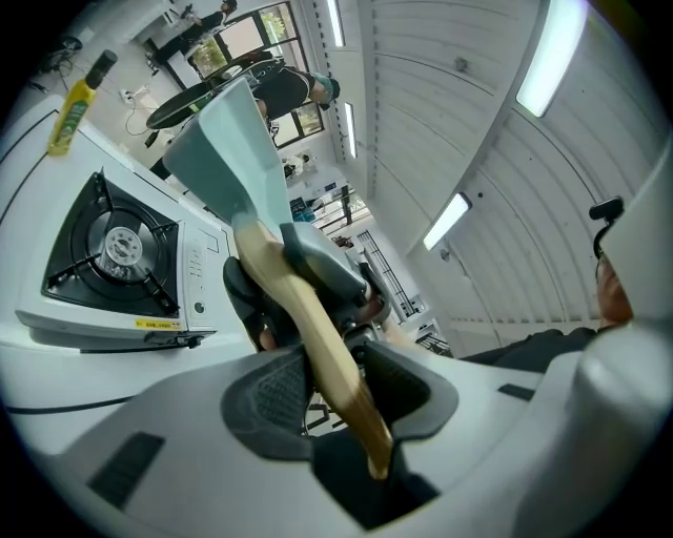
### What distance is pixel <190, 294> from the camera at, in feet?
0.8 feet

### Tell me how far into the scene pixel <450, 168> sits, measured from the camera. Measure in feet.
4.9 feet

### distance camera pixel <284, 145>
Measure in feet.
11.4 feet

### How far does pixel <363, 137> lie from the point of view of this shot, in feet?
8.4 feet

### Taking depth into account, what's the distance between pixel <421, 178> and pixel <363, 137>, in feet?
4.9 feet

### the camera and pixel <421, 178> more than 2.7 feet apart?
Yes

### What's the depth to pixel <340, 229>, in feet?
15.9 feet

